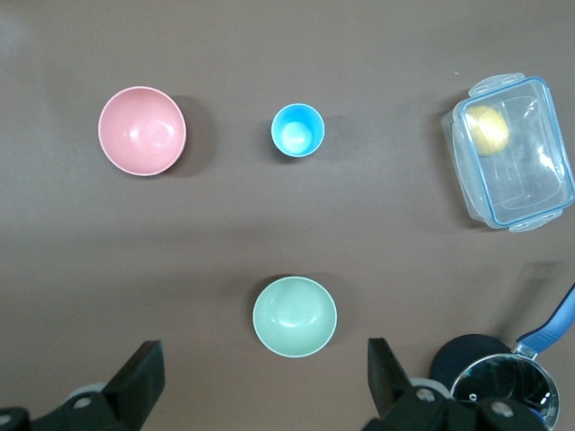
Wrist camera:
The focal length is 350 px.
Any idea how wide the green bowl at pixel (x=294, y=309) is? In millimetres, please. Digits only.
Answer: 138
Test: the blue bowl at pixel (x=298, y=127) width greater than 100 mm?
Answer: no
